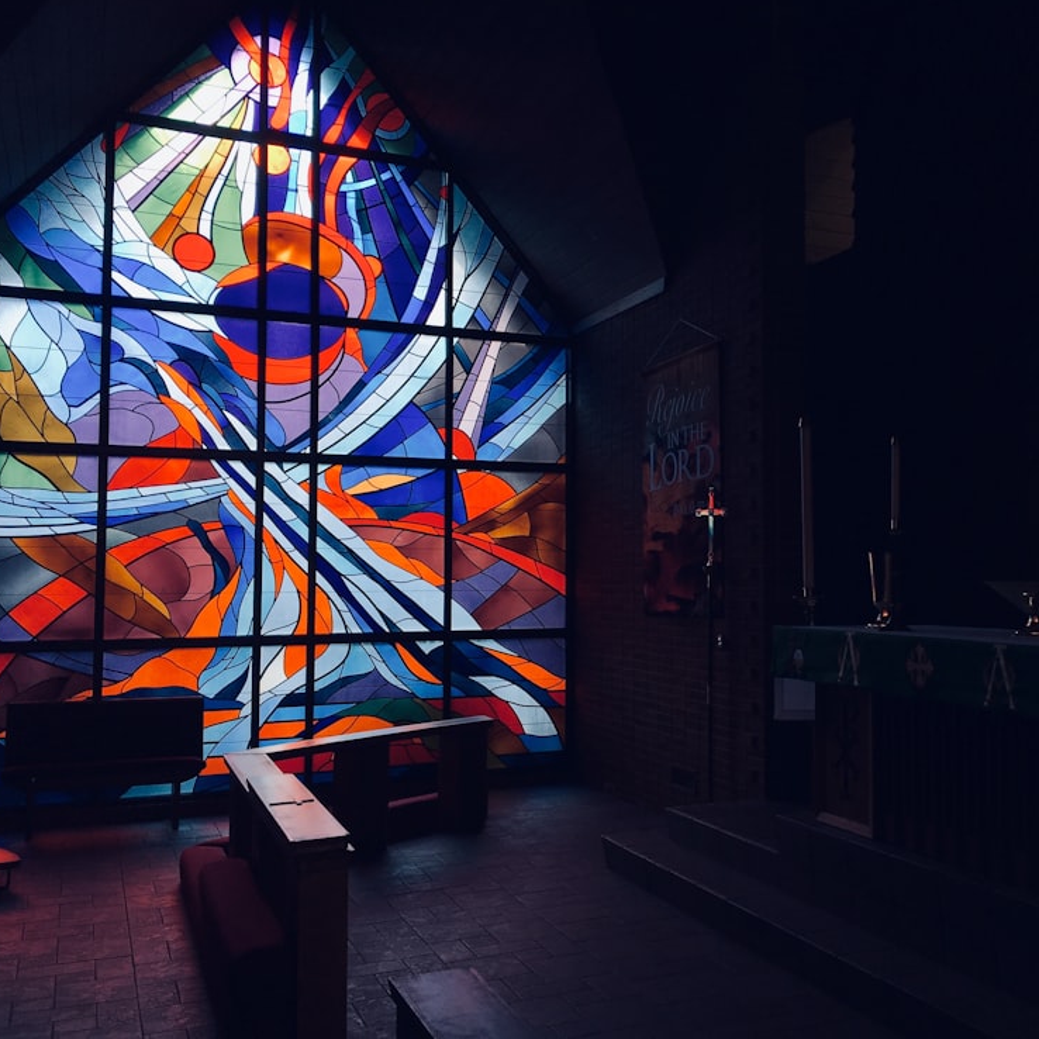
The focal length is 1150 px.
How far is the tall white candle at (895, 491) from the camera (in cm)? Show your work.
Endpoints: (895, 437), (895, 534)
Actual size ≈ 38.2 cm
Apparent size = 534 − 437 = 97 px
Distance = focal length × actual size / apparent size = 1150 × 38.2 / 97 = 452.9 cm
